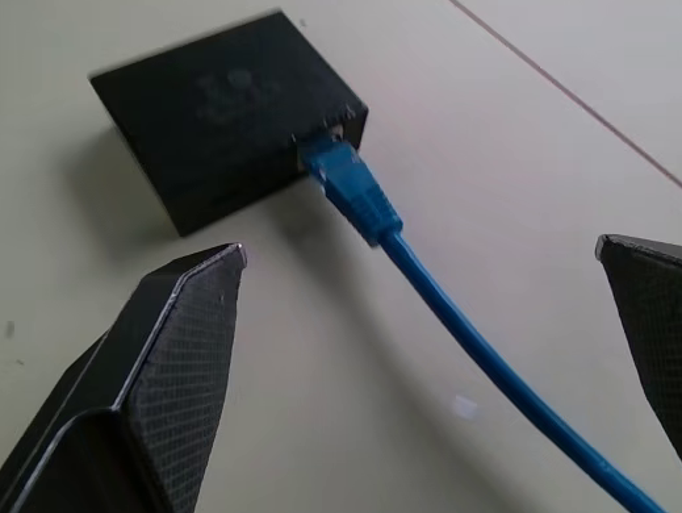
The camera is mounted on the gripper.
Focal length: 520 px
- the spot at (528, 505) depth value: 0.108 m
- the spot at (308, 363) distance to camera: 0.120 m
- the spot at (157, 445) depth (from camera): 0.065 m
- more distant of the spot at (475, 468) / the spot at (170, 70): the spot at (170, 70)
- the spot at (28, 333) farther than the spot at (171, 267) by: 0.037 m
